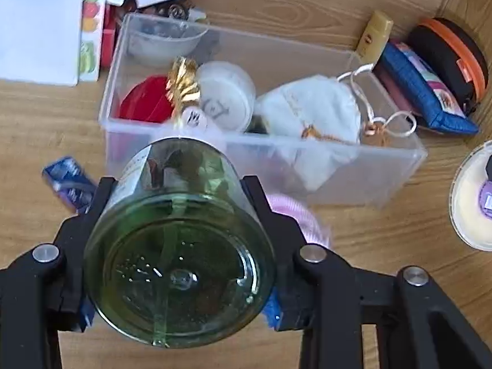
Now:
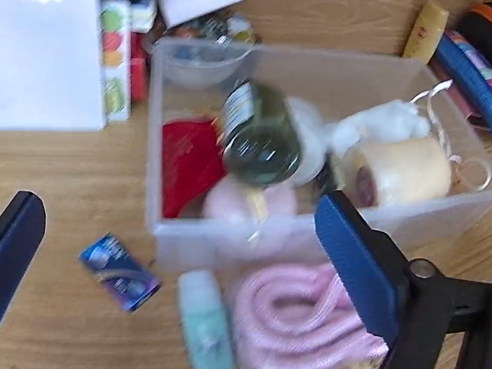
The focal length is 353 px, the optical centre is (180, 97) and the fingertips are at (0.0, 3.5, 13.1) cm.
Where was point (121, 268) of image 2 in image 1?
[76, 181]
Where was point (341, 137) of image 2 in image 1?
[270, 101]
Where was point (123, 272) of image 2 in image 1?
[77, 184]
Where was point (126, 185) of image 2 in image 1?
[88, 126]
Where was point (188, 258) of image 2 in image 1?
[129, 154]
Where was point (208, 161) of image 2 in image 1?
[156, 103]
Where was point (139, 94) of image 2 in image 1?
[107, 60]
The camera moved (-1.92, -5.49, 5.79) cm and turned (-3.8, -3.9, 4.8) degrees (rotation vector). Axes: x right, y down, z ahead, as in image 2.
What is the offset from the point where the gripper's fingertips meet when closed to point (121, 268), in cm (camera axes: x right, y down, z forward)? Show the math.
In image 1: (76, 181)
Lens distortion: too large to triangulate
Depth ≈ 19.9 cm
Right of the camera ≈ -3.6 cm
Down from the camera ≈ 10.6 cm
From the fingertips = (right, down, depth) − fingertips = (-3.6, 10.6, 19.9) − (0.0, 3.5, 13.1) = (-3.6, 7.1, 6.8) cm
Between the fingers? no
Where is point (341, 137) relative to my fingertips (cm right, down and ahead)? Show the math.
In image 1: (270, 101)
Lens distortion: large, but it mostly cancels out here
Corrected for the turn = (270, 101) rotated by (3.8, 3.9, -4.8) degrees = (295, 69)
Parallax in y = 69 − 137 = -68 px
Pixels from centre = 69 − 97 = -28 px
Depth = (focal length × move down − pixels from centre × move ahead) / parallax = (353 × (-5.49) − (-28) × 5.79) / (-68) = (-1937.97 − (-162.12)) / (-68) = -1775.85 / (-68) = 26.1 cm
Right of the camera ≈ 13.0 cm
Down from the camera ≈ 3.2 cm
From the fingertips = (right, down, depth) − fingertips = (13.0, 3.2, 26.1) − (0.0, 3.5, 13.1) = (13.0, -0.3, 13.0) cm
Between the fingers? no
